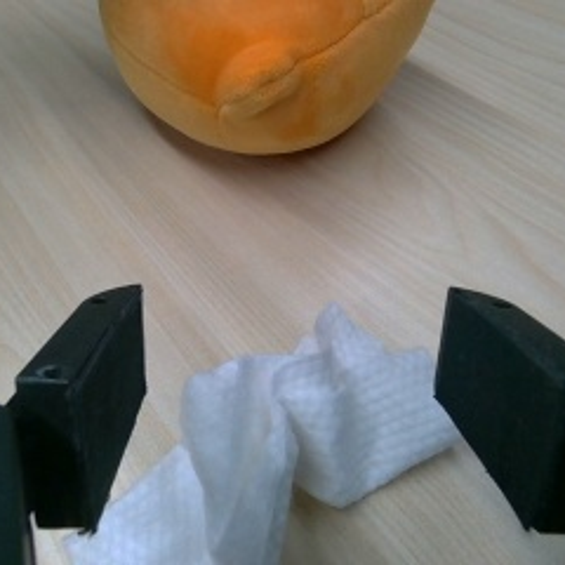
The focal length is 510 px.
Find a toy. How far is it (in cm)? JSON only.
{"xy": [262, 74], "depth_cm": 18.0}
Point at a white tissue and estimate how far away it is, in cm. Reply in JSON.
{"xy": [321, 417], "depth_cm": 13.7}
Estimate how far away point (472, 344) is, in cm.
8.8
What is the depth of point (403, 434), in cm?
14.8
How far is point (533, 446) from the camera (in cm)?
7.1
